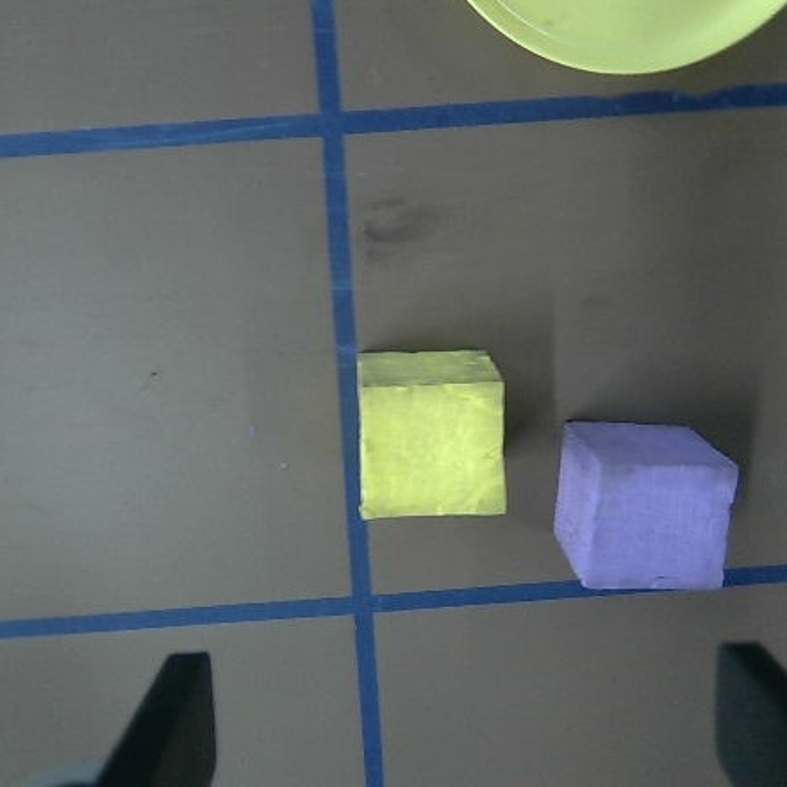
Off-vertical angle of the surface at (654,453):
0°
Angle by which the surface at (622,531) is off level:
1°
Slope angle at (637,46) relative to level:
29°
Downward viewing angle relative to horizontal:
73°
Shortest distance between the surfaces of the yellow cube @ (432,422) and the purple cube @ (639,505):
36 millimeters
